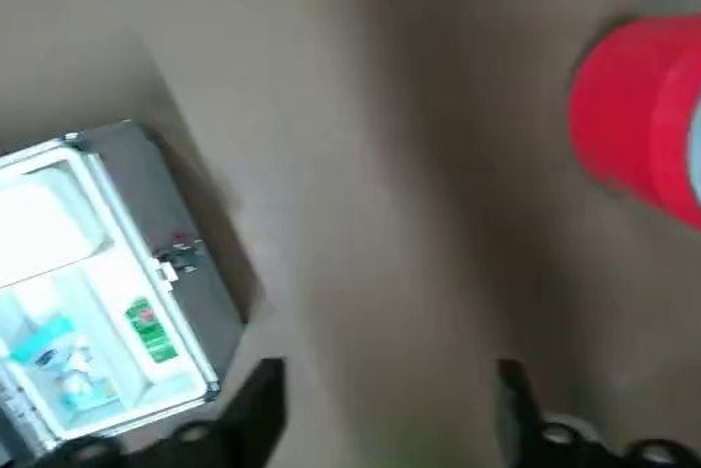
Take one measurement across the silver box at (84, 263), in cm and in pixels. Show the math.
Actual span ≈ 26.2 cm
Opposite edges: (44, 141), (139, 426)
Span in pixels = √((139 - 44)² + (426 - 141)²) = 300 px
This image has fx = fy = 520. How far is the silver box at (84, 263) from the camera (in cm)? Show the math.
Depth = focal length × actual span / span in pixels = 520 × 26.2 / 300 = 45.4 cm
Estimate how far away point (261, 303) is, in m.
0.56
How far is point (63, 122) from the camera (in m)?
0.49
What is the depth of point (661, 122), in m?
0.38
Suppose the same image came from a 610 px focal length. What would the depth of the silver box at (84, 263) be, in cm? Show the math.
Depth = focal length × actual span / span in pixels = 610 × 26.2 / 300 = 53.3 cm
